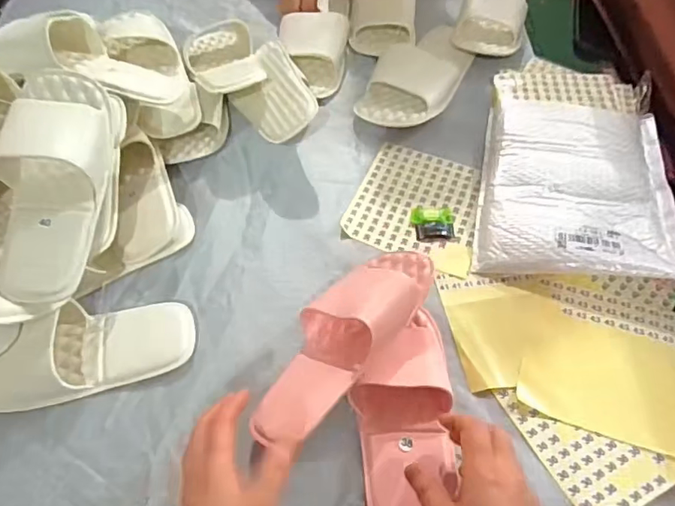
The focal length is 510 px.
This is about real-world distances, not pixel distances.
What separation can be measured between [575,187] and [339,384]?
38.4 cm

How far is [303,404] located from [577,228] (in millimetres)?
361

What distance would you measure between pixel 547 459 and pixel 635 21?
60.4 cm

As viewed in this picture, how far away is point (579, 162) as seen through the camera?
0.641 m

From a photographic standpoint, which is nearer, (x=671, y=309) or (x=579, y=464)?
(x=579, y=464)

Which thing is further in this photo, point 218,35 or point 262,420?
point 218,35

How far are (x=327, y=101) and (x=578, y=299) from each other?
1.390 feet

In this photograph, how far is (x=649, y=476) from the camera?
45.7 cm

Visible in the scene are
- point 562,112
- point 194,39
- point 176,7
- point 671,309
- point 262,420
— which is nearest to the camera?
point 262,420

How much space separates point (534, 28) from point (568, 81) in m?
0.185

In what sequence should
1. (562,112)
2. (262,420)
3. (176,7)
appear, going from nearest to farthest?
(262,420) < (562,112) < (176,7)

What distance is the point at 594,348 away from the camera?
20.83 inches

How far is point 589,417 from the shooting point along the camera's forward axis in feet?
1.606

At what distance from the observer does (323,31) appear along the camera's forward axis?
787 millimetres

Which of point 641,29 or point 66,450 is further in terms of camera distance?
point 641,29

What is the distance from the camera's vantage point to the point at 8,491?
45.1 cm

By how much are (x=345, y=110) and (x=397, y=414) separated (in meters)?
0.434

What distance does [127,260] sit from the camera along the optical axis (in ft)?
1.867

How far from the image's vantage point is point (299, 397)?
17.58 inches

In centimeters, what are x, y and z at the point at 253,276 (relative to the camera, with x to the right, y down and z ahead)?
(-9.4, 2.7, 56.8)

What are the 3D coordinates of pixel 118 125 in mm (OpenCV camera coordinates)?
(-228, -132, 528)

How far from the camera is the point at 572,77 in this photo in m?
0.724

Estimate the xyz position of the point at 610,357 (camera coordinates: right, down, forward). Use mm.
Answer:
(275, 106, 523)
